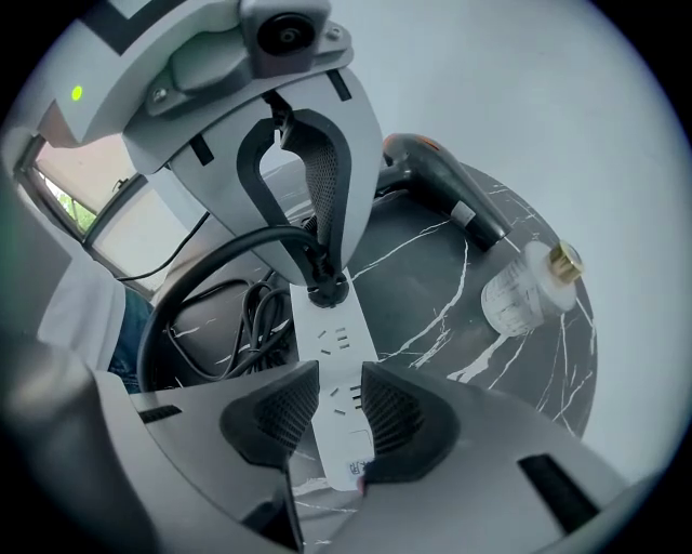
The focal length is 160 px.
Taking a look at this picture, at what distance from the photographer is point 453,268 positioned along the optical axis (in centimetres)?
17.4

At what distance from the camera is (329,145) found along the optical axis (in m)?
0.08

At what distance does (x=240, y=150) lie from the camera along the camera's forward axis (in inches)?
2.50

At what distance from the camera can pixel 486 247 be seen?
173mm

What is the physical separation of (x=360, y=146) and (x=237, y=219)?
0.287 ft

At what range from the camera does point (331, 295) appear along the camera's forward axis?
12.5 cm

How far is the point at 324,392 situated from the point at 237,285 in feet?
0.56

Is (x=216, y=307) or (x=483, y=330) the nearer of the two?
(x=483, y=330)

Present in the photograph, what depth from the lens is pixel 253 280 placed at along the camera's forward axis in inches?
7.53

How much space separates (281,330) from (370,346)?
8.3cm

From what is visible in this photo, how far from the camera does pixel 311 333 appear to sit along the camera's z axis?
0.12m

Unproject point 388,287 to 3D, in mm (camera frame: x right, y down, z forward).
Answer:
(46, 6, 171)

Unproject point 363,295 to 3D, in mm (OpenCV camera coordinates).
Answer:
(19, 15, 168)

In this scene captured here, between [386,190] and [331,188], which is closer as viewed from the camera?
[331,188]

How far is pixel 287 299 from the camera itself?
169mm

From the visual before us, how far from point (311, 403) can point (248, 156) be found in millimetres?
140

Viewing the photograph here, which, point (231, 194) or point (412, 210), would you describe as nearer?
point (231, 194)

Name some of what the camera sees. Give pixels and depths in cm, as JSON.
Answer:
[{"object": "white power strip", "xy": [341, 364], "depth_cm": 11.0}]
